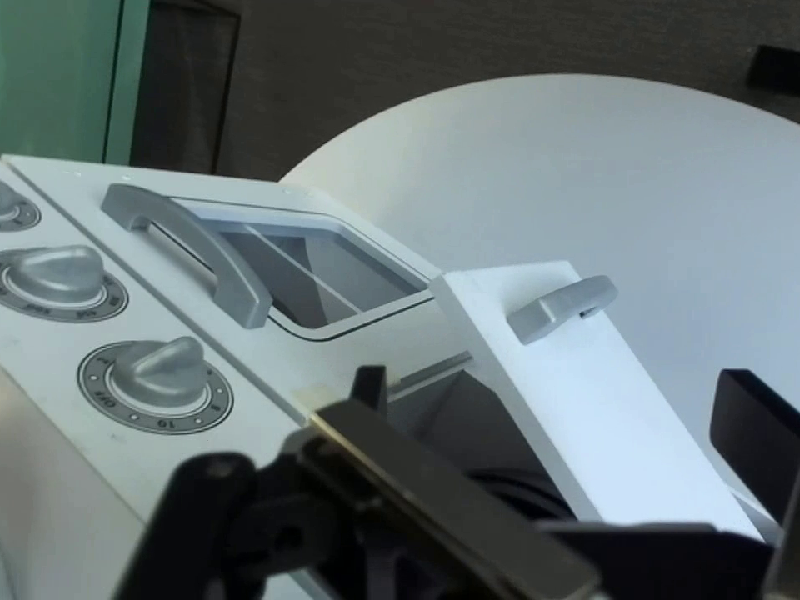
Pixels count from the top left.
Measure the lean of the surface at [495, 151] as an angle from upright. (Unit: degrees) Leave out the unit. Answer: 90
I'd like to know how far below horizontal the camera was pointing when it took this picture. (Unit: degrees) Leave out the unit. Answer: 59
